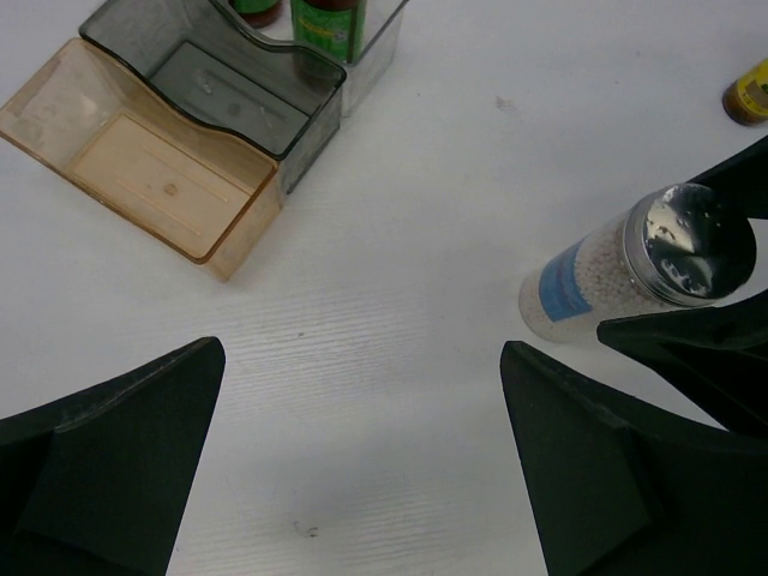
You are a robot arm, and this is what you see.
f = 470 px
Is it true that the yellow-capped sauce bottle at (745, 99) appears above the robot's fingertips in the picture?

yes

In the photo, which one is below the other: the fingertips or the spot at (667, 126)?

the fingertips

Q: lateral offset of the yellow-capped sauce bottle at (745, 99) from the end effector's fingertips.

31.0 centimeters right

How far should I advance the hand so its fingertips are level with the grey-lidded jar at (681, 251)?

6.4 centimeters

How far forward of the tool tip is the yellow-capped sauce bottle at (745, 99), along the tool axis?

29.3 centimeters

